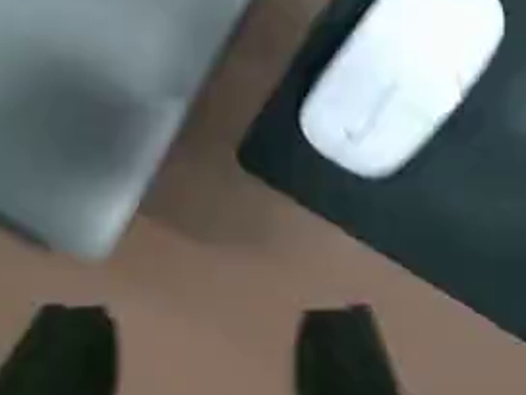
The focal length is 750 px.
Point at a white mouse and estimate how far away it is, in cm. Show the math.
Pixel: (426, 39)
Endpoints: (354, 31), (454, 106)
Size in pixels = √((454 − 354)² + (106 − 31)²) = 125 px
True size ≈ 5.8 cm
Distance from the camera = focal length × true size ÷ size in pixels = 750 × 5.8 ÷ 125 = 34.8 cm
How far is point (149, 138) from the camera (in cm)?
31.5
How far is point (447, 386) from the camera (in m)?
0.42
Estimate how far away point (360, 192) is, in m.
0.39
